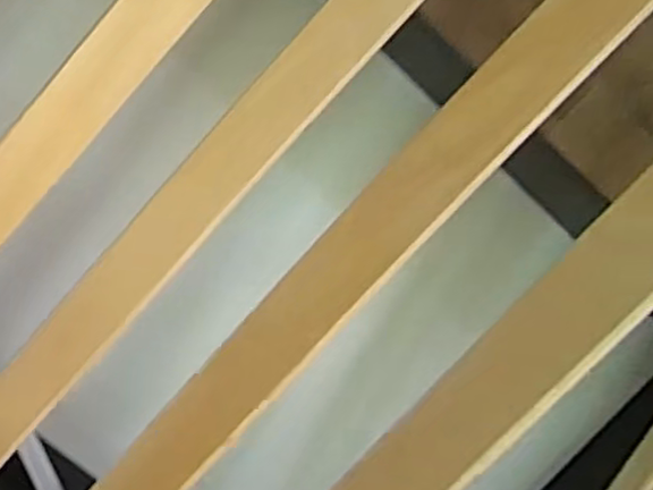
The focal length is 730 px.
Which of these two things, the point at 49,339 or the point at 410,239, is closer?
the point at 410,239

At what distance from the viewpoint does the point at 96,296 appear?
1.674 feet

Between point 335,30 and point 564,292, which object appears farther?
point 335,30

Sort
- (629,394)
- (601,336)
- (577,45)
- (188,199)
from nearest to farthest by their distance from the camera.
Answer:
(601,336)
(577,45)
(188,199)
(629,394)

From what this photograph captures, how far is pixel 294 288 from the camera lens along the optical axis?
0.482 m

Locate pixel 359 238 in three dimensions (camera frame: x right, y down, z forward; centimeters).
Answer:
(1.7, -0.5, 47.6)

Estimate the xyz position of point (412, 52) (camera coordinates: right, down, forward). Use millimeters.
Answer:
(82, -202, 793)

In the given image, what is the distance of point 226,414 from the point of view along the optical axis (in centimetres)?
49.0

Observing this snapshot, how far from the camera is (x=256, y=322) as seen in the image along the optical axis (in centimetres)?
48.7

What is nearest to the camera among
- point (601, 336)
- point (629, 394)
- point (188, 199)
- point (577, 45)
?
point (601, 336)

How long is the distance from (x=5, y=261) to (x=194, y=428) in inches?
13.58

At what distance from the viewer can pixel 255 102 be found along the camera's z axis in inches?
19.89

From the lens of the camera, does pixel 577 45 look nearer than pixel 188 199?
Yes

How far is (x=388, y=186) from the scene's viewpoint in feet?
1.580

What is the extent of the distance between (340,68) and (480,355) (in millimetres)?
197

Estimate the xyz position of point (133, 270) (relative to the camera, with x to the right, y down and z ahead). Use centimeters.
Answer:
(-13.8, 1.9, 50.5)

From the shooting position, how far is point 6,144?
1.557ft

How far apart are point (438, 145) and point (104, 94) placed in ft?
0.717

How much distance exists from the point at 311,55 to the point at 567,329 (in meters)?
0.226

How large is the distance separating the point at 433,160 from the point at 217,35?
316 mm

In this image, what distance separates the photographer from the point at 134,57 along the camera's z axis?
18.74 inches

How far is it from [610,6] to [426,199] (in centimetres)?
14.7

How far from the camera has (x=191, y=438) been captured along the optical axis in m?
0.498
